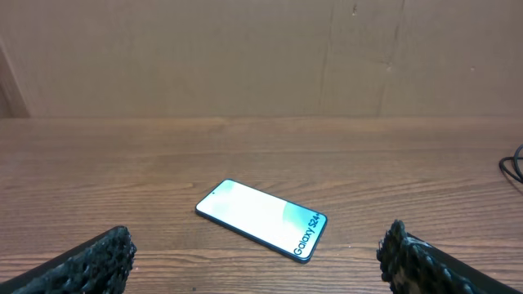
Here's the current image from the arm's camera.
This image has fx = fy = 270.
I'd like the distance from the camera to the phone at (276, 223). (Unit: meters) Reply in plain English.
In camera coordinates, the phone at (276, 223) has a depth of 0.321 meters.

